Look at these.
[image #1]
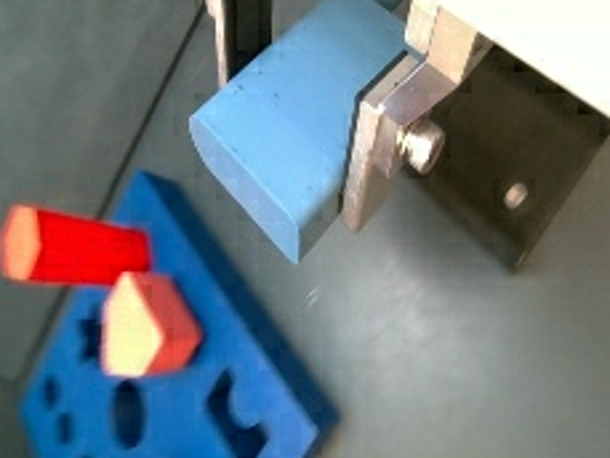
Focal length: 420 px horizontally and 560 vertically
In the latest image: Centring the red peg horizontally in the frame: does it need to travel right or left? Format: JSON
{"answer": "right"}

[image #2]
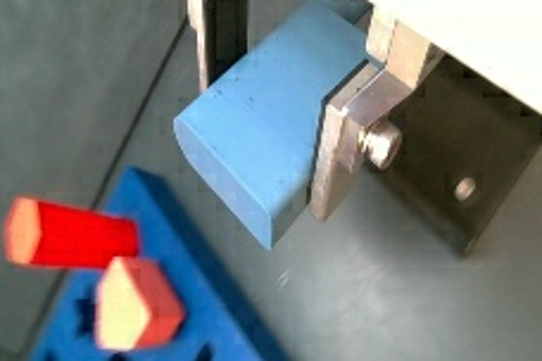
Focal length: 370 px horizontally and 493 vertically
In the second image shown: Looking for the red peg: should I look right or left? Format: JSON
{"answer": "left"}

